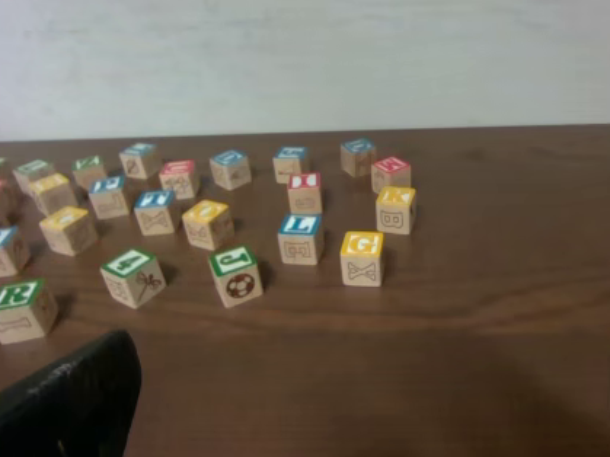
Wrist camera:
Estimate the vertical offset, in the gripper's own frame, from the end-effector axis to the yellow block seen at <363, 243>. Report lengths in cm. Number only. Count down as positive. 10.9
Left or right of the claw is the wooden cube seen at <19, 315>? left
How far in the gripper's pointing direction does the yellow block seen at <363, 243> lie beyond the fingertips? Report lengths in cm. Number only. 23.8
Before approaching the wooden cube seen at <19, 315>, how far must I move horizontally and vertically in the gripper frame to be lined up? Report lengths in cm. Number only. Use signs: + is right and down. (-24.0, 13.5)
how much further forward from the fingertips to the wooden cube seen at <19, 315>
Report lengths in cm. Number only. 18.4
